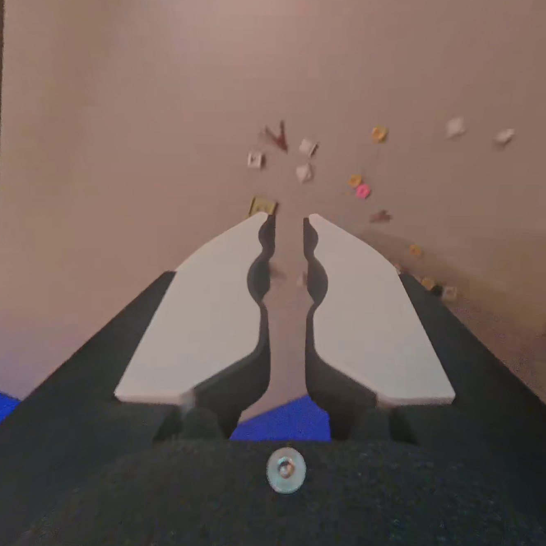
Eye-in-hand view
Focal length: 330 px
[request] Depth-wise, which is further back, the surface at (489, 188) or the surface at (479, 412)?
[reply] surface at (489, 188)
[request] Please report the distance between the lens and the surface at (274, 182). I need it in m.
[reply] 0.204
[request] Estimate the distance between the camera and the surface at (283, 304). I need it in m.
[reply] 0.238
